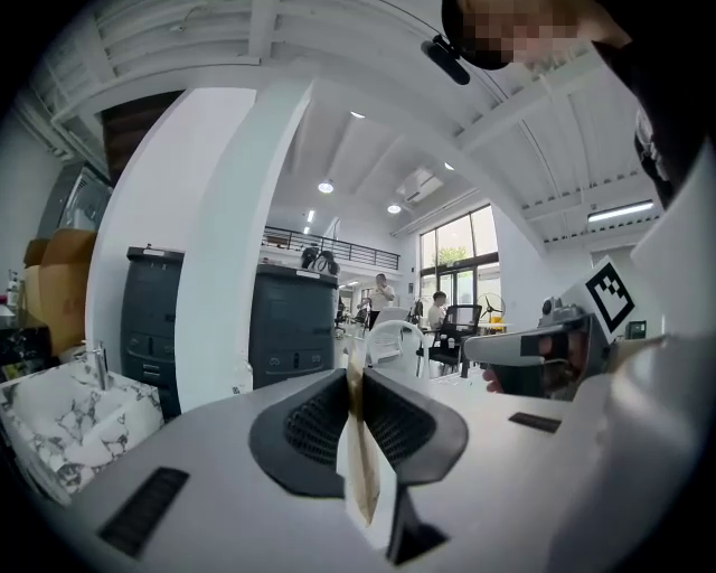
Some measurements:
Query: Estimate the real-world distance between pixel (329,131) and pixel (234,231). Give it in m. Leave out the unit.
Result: 5.30
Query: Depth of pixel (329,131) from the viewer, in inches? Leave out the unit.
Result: 146
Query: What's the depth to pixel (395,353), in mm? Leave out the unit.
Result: 1598
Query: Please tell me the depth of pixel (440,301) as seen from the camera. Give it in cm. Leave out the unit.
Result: 279
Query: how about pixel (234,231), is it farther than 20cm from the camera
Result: yes
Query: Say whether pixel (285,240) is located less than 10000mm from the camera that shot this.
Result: yes
